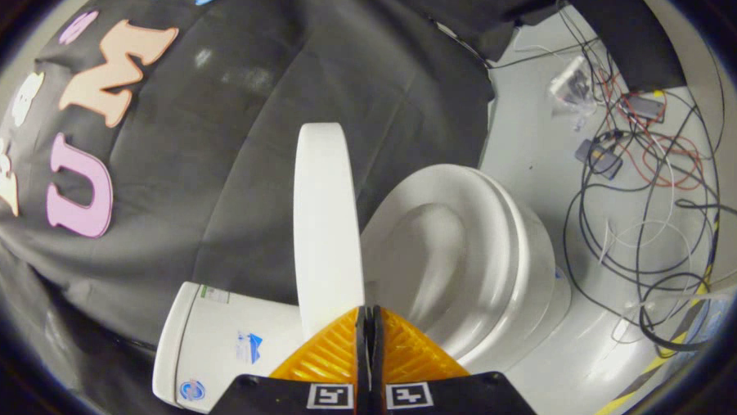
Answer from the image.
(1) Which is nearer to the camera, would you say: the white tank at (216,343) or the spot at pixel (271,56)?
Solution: The white tank at (216,343)
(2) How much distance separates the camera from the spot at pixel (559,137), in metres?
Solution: 0.581 m
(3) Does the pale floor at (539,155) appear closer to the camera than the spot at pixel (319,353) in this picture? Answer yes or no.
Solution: No
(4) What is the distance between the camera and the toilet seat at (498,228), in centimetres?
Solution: 22.7 cm
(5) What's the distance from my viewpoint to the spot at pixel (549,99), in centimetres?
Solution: 63.8 cm
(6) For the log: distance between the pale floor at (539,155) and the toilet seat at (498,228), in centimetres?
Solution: 57.5 cm
